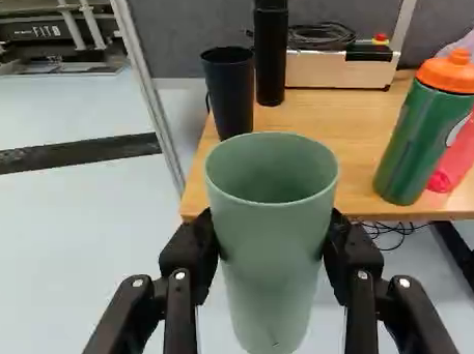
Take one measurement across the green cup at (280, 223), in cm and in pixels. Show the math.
Physical size ≈ 16.2 cm
Edges: (264, 133), (301, 341)
Size in the image = sqrt((301 - 264)^2 + (341 - 133)^2) = 211 px
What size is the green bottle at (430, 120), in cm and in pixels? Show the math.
Physical size ≈ 21.8 cm
Edges: (392, 201), (464, 49)
Size in the image = sqrt((464 - 392)^2 + (201 - 49)^2) = 168 px
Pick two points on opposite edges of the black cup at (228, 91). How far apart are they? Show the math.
Physical size ≈ 7.7 cm
Edges: (209, 95), (253, 87)
Size in the image = sqrt((253 - 209)^2 + (95 - 87)^2) = 45 px
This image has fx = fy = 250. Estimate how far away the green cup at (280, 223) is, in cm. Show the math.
Depth = focal length * physical size / size in the image = 250 * 16.2 / 211 = 19.2 cm
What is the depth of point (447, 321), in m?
0.869
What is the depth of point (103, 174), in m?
1.458
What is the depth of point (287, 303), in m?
0.159
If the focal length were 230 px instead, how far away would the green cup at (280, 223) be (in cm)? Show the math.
Depth = focal length * physical size / size in the image = 230 * 16.2 / 211 = 17.7 cm
